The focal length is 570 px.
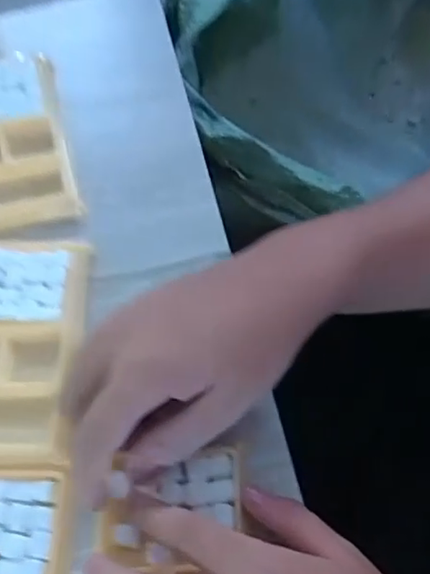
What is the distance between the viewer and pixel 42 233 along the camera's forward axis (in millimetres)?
356

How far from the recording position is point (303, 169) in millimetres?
479

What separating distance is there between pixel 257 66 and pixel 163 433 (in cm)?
60.4

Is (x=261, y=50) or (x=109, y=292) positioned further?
(x=261, y=50)

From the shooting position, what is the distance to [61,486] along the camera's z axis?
0.28 metres

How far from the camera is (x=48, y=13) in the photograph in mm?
465

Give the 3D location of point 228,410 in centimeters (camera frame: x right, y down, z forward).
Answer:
(0.7, 5.9, 26.4)

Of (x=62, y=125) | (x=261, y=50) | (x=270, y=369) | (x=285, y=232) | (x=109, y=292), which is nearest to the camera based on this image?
(x=270, y=369)

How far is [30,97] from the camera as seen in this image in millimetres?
405

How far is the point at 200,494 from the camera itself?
0.893 feet

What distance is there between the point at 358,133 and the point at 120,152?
0.39m

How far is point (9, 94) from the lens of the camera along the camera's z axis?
0.41 meters

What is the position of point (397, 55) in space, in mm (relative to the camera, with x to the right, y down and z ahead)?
(245, -300, 805)

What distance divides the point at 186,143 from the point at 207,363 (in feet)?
0.59

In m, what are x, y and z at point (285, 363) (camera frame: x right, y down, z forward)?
(0.035, 0.038, 0.275)

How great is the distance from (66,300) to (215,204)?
0.11 m

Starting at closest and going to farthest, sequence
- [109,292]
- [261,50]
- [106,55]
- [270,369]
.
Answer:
[270,369], [109,292], [106,55], [261,50]

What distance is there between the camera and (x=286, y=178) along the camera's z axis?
1.529ft

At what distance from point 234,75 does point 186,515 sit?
62.9cm

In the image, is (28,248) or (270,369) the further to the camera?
(28,248)

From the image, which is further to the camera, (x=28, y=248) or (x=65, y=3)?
(x=65, y=3)

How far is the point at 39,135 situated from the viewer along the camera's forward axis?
0.40 metres

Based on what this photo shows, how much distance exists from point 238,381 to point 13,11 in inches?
13.74
